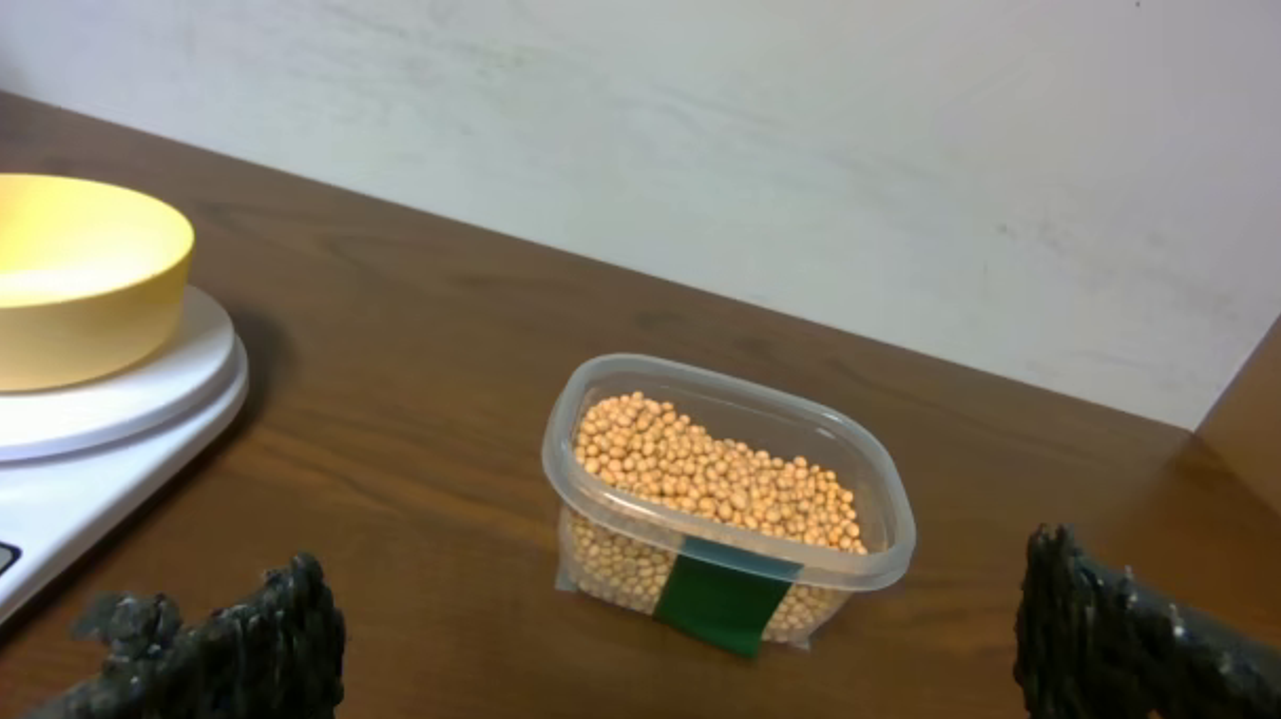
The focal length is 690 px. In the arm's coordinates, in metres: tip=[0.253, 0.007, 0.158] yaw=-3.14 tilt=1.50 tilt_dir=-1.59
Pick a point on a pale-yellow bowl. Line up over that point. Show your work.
Pale-yellow bowl: at (93, 241)
Where the gripper would land: below the image
Offset right in the image ≈ -0.252 m
Offset up in the image ≈ 0.239 m
Image right, in the arm's axes = (cos(yaw), sin(yaw)) = (cos(-3.14), sin(-3.14)) = (-1.000, -0.002)
Image up, in the arm's axes = (-sin(yaw), cos(yaw)) = (0.002, -1.000)
Move = offset right × image right + offset up × image up = -0.252 × (-1.000, -0.002) + 0.239 × (0.002, -1.000) = (0.252, -0.238) m
Goal = tip + move = (0.253, 0.007) + (0.252, -0.238) = (0.505, -0.231) m
Length of the move = √(0.252² + (-0.238)²) = 0.347 m
Lined up before moving (within 0.02 m)? 0.347 ≥ 0.02, so no
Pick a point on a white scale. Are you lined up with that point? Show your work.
White scale: at (100, 439)
Where the gripper would land: below the image
Offset right in the image ≈ -0.192 m
Offset up in the image ≈ 0.150 m
Image right, in the arm's axes = (cos(yaw), sin(yaw)) = (cos(-3.14), sin(-3.14)) = (-1.000, -0.002)
Image up, in the arm's axes = (-sin(yaw), cos(yaw)) = (0.002, -1.000)
Move = offset right × image right + offset up × image up = -0.192 × (-1.000, -0.002) + 0.150 × (0.002, -1.000) = (0.192, -0.150) m
Goal = tip + move = (0.253, 0.007) + (0.192, -0.150) = (0.445, -0.143) m
Length of the move = √(0.192² + (-0.150)²) = 0.244 m
Lined up (within 0.02 m)? 0.244 ≥ 0.02, so no
